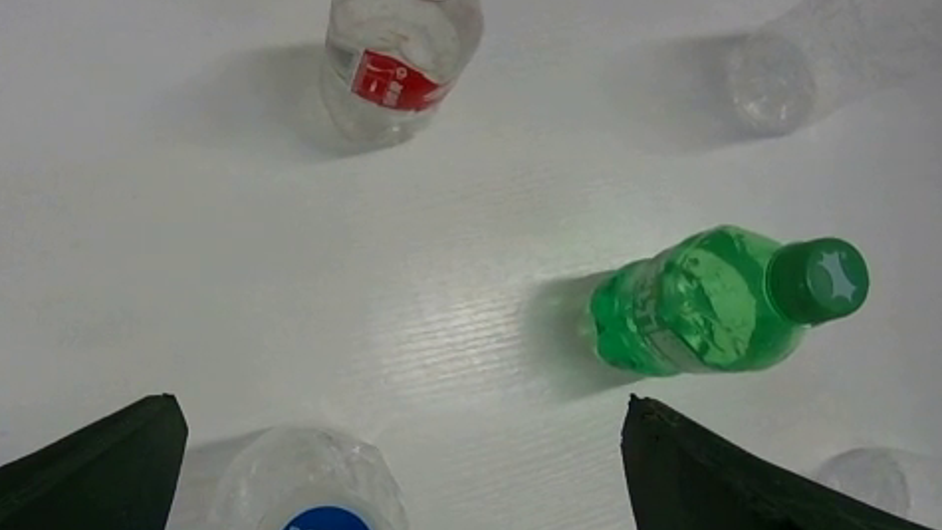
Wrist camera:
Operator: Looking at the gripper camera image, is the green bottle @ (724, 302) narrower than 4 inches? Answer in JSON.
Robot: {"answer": true}
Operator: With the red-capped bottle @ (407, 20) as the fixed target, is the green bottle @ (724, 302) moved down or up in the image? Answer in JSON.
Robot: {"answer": "up"}
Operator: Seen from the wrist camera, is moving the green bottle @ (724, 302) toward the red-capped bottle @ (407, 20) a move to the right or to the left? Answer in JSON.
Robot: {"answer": "left"}
